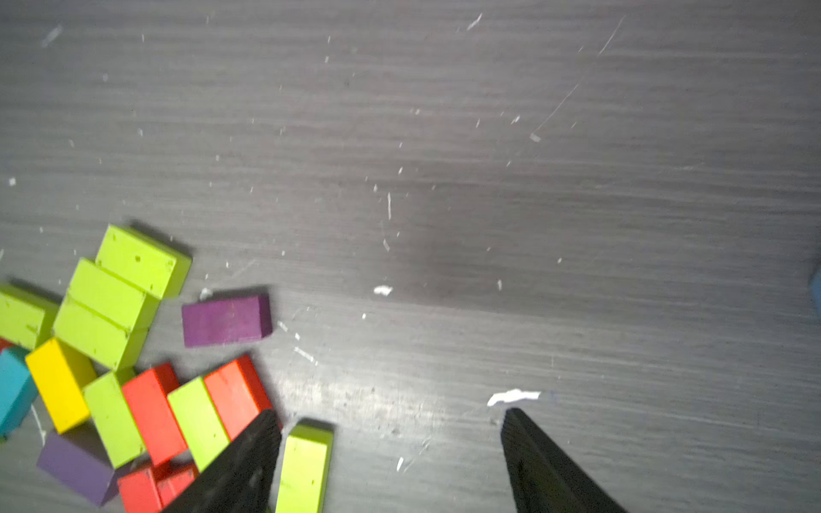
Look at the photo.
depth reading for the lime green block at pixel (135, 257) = 20.7cm.
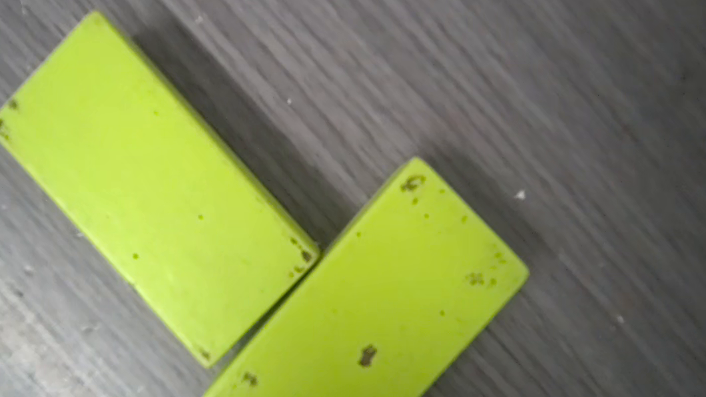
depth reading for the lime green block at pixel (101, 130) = 8.2cm.
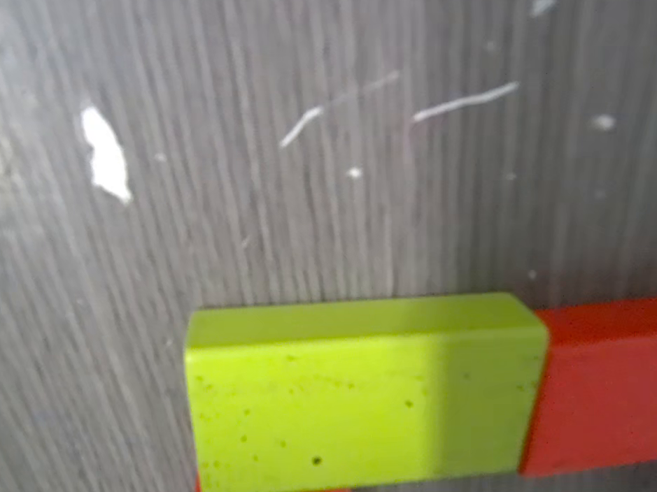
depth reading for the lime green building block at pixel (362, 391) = 7.8cm.
